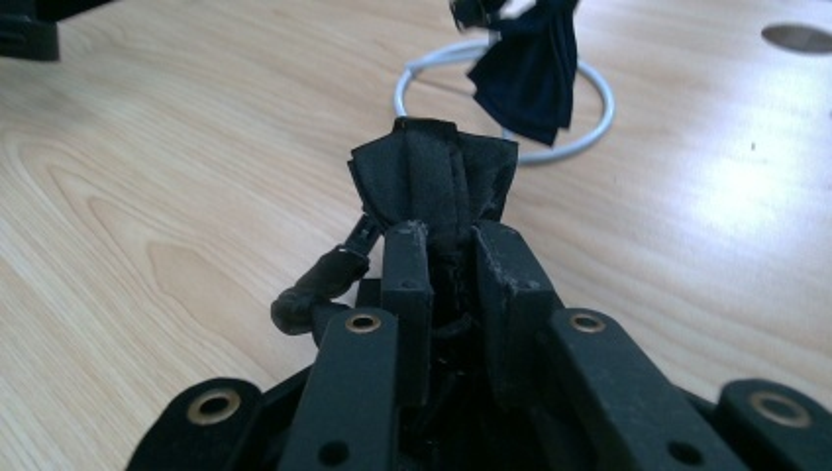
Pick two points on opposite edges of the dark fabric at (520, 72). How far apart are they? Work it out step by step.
Physical size: about 4.1 cm
Endpoints: (469, 72), (575, 72)
Size in the image = 575 - 469 = 106 px
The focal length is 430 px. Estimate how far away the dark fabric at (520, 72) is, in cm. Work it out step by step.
Depth = focal length * physical size / size in the image = 430 * 4.1 / 106 = 16.6 cm
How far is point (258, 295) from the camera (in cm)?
18.6
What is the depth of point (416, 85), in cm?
28.8
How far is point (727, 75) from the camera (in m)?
0.280
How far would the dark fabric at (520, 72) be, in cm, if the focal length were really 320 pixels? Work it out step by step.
Depth = focal length * physical size / size in the image = 320 * 4.1 / 106 = 12.4 cm
